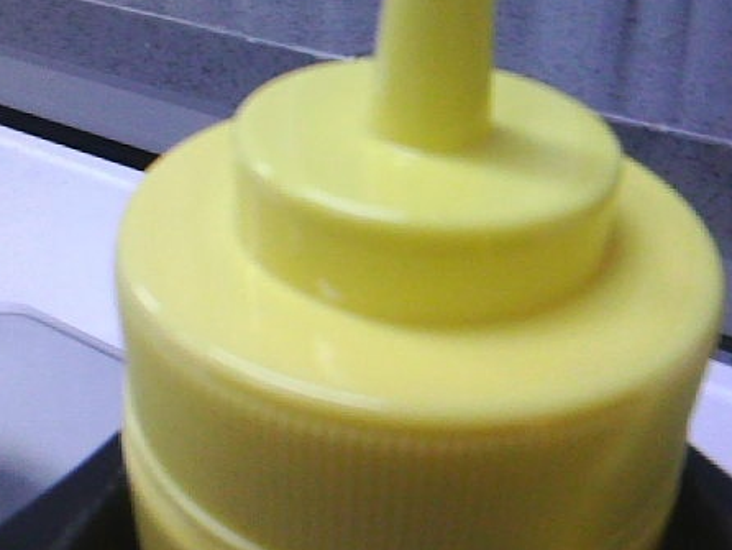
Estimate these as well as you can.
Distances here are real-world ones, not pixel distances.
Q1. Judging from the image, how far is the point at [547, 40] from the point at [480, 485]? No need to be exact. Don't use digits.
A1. Three hundred sixty-seven millimetres

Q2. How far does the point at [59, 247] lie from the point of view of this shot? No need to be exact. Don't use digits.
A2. Four hundred five millimetres

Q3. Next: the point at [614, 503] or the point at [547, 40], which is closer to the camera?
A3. The point at [614, 503]

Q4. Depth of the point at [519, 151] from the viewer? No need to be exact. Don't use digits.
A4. Seventy-seven millimetres

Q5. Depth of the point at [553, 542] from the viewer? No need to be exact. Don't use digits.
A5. Sixty-nine millimetres

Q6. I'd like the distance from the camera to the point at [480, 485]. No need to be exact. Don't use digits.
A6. Sixty-three millimetres

